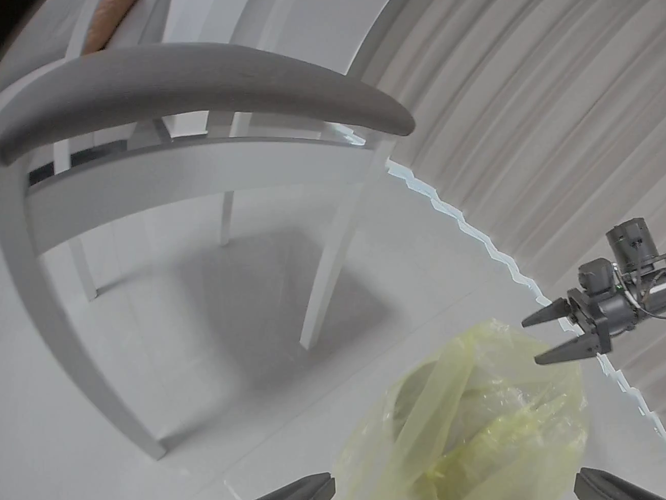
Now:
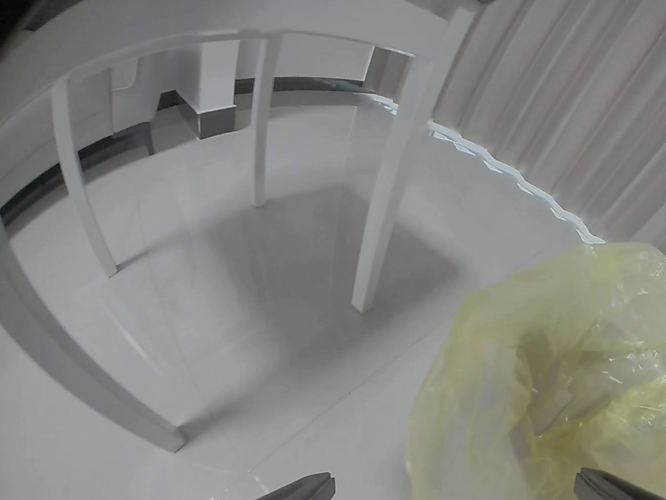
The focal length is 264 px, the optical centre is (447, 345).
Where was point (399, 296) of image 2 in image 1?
[339, 336]
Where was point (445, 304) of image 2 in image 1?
[377, 343]
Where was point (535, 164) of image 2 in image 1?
[477, 206]
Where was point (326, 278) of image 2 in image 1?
[279, 319]
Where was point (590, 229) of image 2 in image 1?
[521, 269]
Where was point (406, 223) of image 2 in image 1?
[351, 269]
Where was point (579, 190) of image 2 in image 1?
[514, 233]
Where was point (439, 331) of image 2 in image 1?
[371, 367]
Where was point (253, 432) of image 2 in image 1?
[220, 445]
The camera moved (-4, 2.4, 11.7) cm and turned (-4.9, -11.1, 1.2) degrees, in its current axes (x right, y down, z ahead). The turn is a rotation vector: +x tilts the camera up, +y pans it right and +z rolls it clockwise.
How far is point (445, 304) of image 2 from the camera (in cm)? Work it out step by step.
In image 1: (377, 343)
Lens distortion: small
Without the rotation = (377, 343) rotated by (4.9, 11.1, -1.2) degrees = (429, 322)
Parallax in y = 322 - 304 = 18 px
Pixels from centre = 322 - 345 = -23 px
Depth = (focal length * move down - pixels from centre * move ahead) / parallax = (264 * 2.4 - (-23) * 11.7) / 18 = (633.6 - (-269.1)) / 18 = 902.7 / 18 = 50.2 cm
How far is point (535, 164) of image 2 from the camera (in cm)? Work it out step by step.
In image 1: (477, 206)
Lens distortion: too large to triangulate
Depth: about 113.7 cm
